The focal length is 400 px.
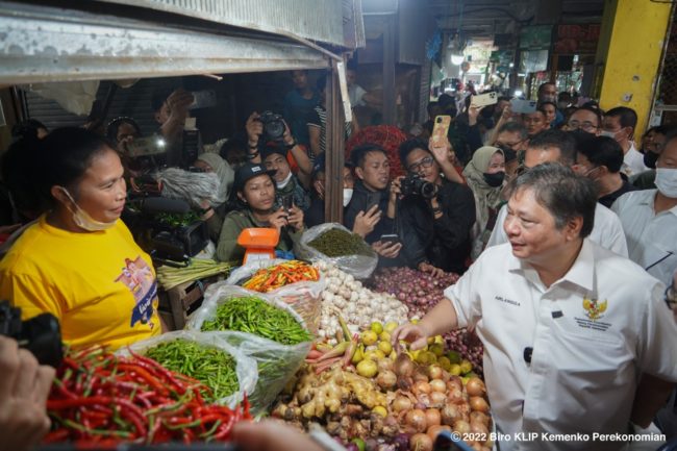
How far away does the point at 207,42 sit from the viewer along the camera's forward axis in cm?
179

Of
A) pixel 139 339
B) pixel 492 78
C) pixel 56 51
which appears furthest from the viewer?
pixel 492 78

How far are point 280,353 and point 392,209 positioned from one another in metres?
2.47

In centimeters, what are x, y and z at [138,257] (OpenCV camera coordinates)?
(-118, 19, 233)

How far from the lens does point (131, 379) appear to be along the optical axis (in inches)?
56.3

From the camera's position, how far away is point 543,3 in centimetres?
1399

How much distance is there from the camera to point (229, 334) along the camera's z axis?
6.82 ft

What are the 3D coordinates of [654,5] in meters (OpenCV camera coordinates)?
(5.34, -3.71, 6.68)

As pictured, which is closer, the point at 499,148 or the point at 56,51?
the point at 56,51

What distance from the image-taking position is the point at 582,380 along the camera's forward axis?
2.03 meters

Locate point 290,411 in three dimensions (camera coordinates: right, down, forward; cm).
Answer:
(-26, 100, 213)

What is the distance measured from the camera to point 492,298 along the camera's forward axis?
2279mm

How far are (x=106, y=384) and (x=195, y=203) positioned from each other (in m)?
2.46

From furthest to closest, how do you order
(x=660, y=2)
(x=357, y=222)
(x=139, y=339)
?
1. (x=660, y=2)
2. (x=357, y=222)
3. (x=139, y=339)

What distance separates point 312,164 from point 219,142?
1552 millimetres

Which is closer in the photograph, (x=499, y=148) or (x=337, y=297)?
(x=337, y=297)

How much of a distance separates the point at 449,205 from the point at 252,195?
198cm

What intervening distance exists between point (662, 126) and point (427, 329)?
227 inches

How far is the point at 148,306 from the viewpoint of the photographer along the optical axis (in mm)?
2281

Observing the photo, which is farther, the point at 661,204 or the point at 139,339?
the point at 661,204

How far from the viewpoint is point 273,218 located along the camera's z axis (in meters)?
3.61

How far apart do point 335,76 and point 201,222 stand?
1776 millimetres

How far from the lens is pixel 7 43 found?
98 centimetres
